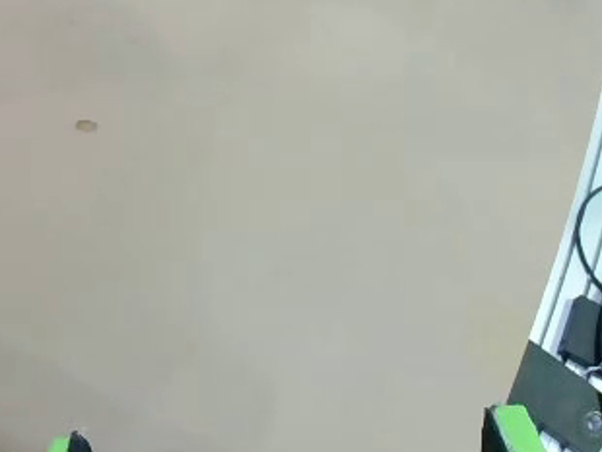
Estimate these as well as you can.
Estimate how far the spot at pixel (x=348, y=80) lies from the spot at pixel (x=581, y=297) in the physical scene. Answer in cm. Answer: 29.2 cm
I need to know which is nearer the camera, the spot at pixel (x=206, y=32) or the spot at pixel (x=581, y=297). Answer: The spot at pixel (x=206, y=32)
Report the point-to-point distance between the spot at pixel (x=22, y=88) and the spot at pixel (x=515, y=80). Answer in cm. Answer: 36.2 cm
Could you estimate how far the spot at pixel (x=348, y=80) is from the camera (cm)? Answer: 49.0 cm
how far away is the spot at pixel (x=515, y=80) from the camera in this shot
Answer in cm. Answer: 51.8 cm
